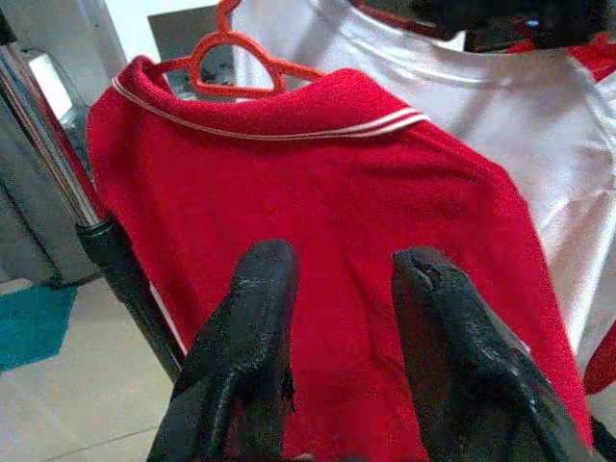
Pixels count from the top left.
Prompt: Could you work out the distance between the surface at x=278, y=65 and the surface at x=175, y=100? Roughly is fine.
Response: about 88 millimetres

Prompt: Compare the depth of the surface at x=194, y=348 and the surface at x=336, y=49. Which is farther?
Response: the surface at x=336, y=49

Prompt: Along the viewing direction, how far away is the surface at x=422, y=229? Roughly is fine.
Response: about 249 millimetres

